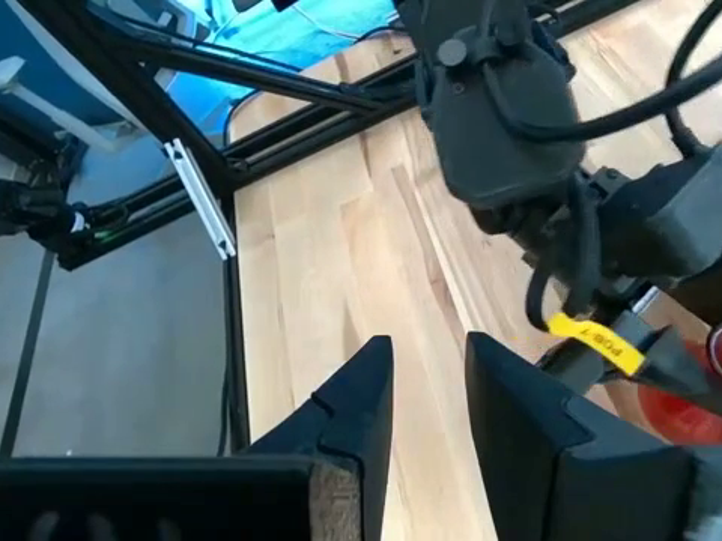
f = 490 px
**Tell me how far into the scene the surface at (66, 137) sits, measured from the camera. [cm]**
277.7 centimeters.

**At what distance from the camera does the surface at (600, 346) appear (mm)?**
Roughly 217 millimeters from the viewpoint.

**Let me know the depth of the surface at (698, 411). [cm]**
The surface at (698, 411) sits about 25.3 centimeters away.

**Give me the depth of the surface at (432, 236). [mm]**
The depth is 506 millimeters.

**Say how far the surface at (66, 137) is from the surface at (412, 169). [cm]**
About 286.3 centimeters, straight-line.

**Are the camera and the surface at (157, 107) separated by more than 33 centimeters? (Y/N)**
Y

